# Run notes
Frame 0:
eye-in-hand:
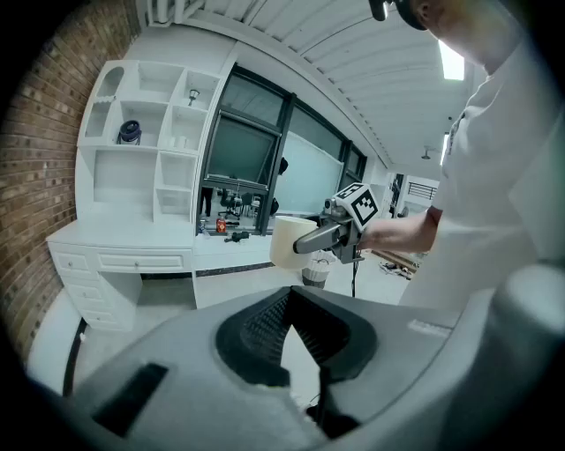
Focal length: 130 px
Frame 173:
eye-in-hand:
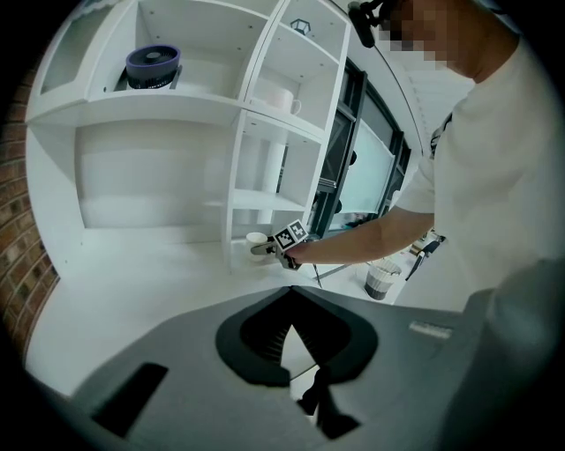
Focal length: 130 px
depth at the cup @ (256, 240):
1.6 ft
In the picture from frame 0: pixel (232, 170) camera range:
5.1 ft
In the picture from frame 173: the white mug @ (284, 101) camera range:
1.1 ft
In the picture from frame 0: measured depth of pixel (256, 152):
5.4 ft
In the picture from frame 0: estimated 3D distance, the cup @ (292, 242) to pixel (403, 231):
0.8 ft
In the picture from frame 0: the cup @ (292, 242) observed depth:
0.7 ft
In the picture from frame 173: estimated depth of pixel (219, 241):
2.0 ft
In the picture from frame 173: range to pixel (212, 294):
1.1 ft
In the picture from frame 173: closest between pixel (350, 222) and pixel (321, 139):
Pixel (321, 139)
